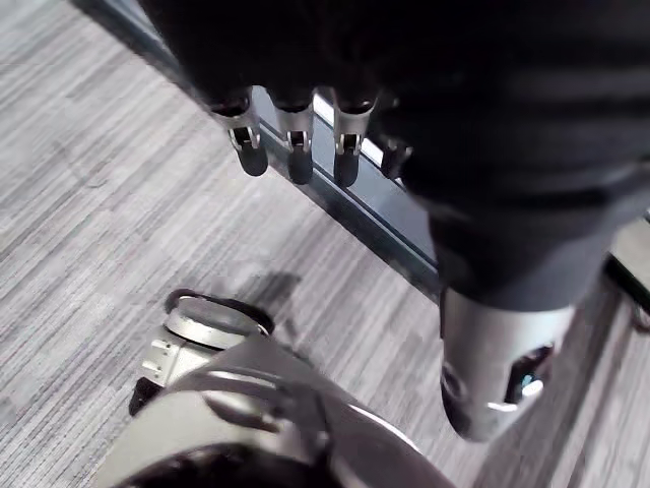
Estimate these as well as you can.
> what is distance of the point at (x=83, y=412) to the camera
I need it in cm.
Around 46.6cm
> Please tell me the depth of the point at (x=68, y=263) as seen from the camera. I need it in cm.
Around 49.6cm
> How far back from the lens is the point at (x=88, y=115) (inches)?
Around 21.3in
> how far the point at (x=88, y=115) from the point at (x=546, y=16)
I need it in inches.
Around 28.0in
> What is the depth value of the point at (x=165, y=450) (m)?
Around 0.132m
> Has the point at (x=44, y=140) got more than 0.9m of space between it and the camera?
No
